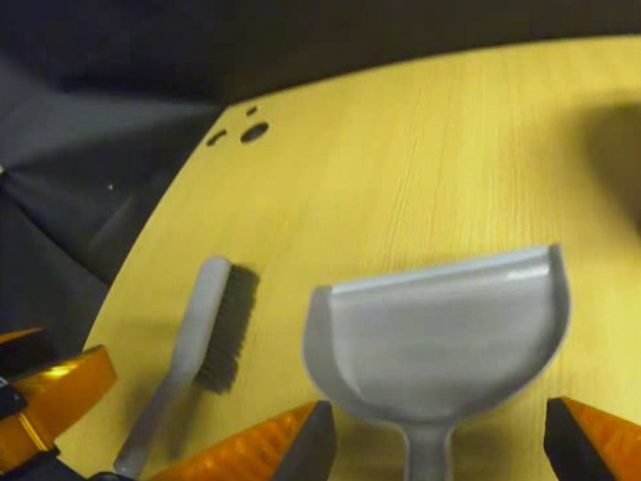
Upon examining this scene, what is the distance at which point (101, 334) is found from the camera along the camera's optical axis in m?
0.53

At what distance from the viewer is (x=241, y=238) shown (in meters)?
0.51

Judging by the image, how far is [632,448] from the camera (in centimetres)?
8.3

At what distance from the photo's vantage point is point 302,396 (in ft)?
1.09

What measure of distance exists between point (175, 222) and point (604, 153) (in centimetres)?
56.8

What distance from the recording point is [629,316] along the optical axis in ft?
0.77

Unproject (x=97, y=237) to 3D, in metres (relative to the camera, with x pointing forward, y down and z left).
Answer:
(0.827, -0.005, 0.491)

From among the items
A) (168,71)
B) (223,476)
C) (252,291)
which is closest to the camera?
(223,476)

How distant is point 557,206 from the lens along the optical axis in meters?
0.33

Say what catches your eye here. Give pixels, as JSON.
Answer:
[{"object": "dustpan", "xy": [435, 355]}]

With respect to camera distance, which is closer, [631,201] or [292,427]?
[292,427]

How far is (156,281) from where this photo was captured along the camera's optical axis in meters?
0.54

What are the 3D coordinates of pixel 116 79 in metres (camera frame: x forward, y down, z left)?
(0.639, -0.309, 0.383)

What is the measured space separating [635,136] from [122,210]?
0.89 metres

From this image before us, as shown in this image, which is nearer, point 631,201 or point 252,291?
point 631,201

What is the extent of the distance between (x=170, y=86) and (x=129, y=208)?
0.30 metres

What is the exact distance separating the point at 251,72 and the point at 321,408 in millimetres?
624

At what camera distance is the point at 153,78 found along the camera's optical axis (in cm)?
64.8
